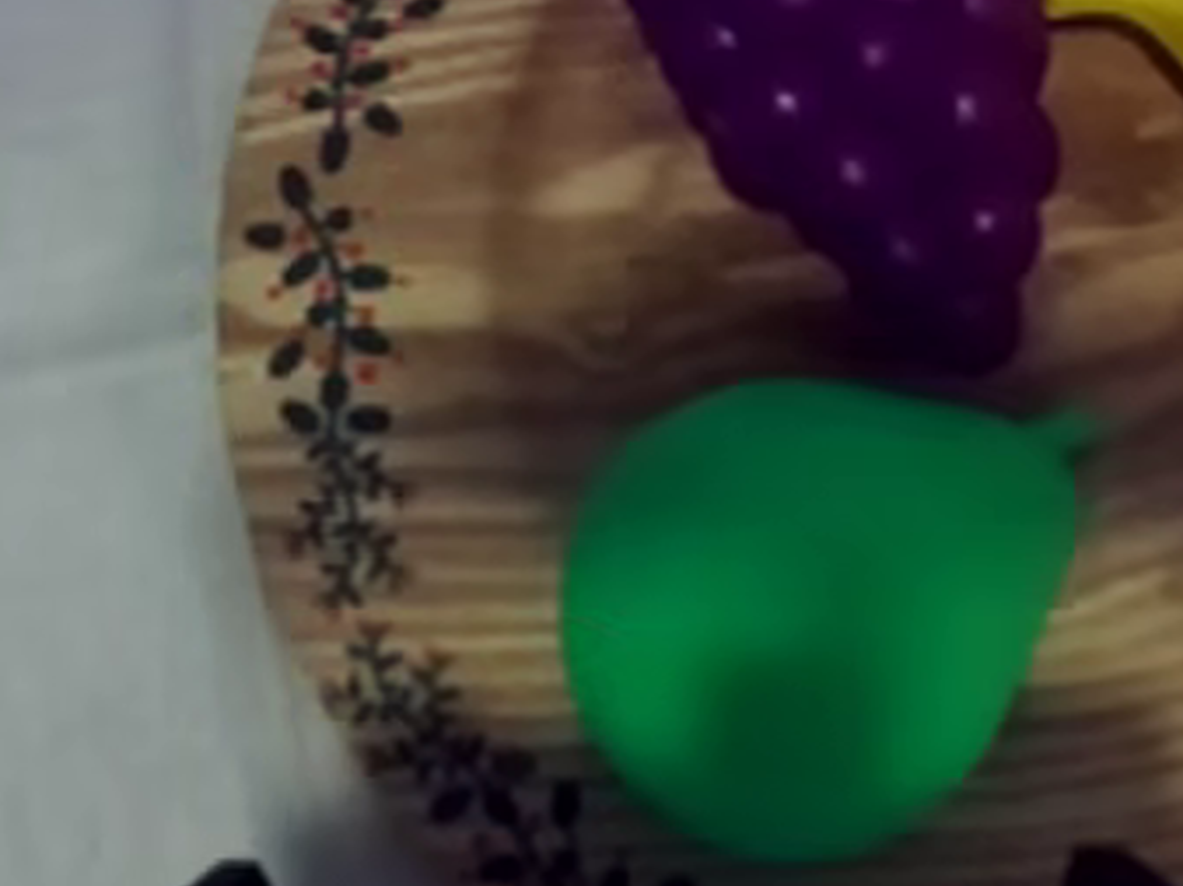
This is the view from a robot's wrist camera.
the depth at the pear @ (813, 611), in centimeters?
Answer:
16.6
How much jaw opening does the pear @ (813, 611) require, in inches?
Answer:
2.5
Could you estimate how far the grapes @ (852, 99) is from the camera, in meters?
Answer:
0.182
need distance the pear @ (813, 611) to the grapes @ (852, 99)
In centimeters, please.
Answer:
7.4
